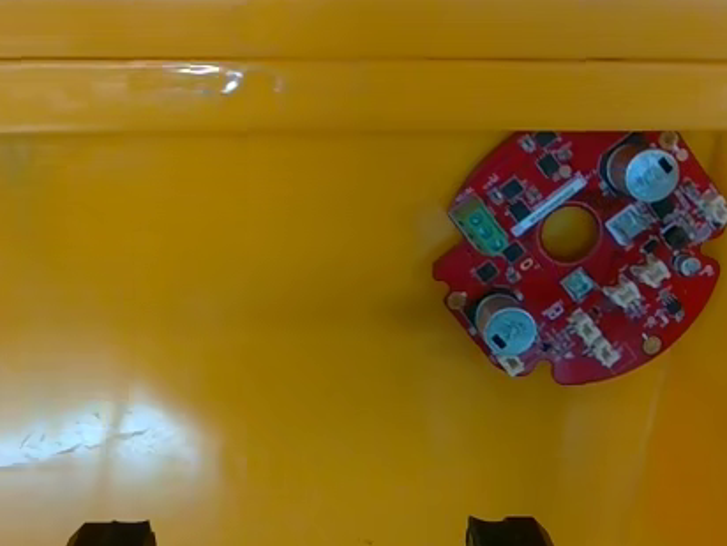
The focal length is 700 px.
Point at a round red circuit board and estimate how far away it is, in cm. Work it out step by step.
Position in the image: (583, 257)
Edges: (438, 260), (708, 256)
Apparent size = √((708 - 438)² + (260 - 256)²) = 270 px
Physical size ≈ 9.0 cm
Depth = focal length · physical size / apparent size = 700 · 9.0 / 270 = 23.3 cm
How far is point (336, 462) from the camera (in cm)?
25.7
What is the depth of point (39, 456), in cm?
24.4
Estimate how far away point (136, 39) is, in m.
0.136
